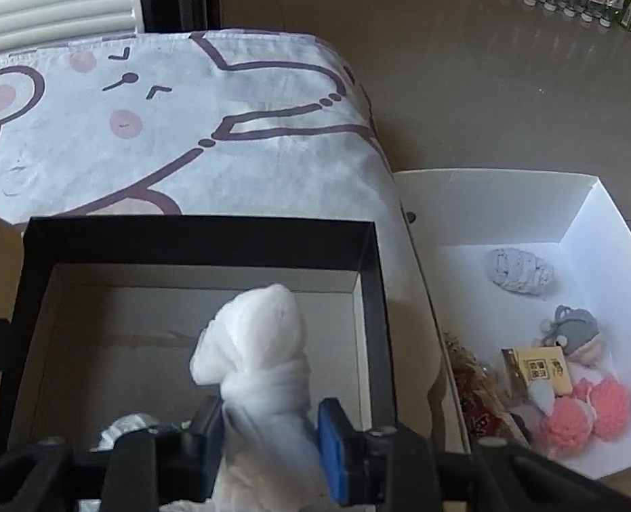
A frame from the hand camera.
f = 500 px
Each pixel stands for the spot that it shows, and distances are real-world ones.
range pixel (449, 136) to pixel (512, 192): 22.5 cm
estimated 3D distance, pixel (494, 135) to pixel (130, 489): 76.7 cm
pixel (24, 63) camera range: 47.4 cm
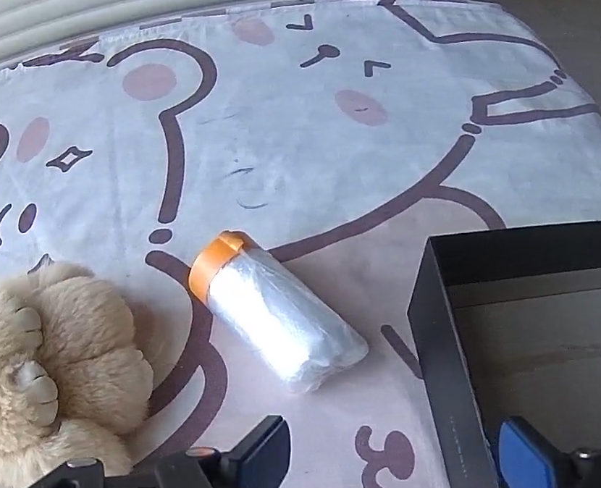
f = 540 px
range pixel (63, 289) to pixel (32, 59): 32.1 cm
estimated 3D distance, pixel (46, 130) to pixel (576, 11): 90.5 cm
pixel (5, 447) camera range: 20.5 cm
